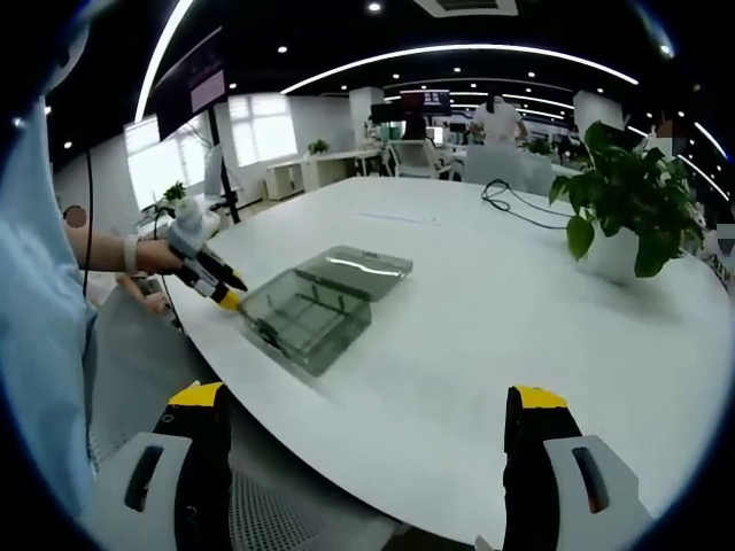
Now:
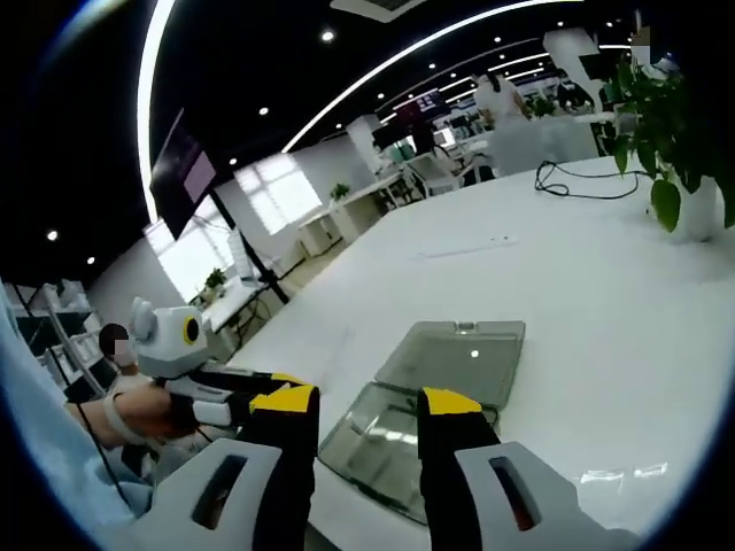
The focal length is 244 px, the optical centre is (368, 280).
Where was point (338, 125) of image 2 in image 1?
[343, 87]
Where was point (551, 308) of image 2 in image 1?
[442, 267]
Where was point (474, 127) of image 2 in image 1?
[470, 138]
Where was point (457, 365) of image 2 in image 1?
[355, 275]
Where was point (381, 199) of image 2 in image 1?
[354, 168]
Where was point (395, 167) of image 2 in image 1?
[379, 143]
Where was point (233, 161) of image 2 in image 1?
[233, 85]
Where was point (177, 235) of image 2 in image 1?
[162, 138]
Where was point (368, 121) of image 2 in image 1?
[372, 93]
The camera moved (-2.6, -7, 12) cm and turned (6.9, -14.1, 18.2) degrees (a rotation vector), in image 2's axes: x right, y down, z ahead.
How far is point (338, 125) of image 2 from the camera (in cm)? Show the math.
Match in image 1: (343, 87)
Lens distortion: too large to triangulate
Estimated depth ~ 512.5 cm
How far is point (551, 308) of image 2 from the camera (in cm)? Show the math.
Match in image 1: (442, 267)
Lens distortion: too large to triangulate
Estimated depth ~ 26.0 cm
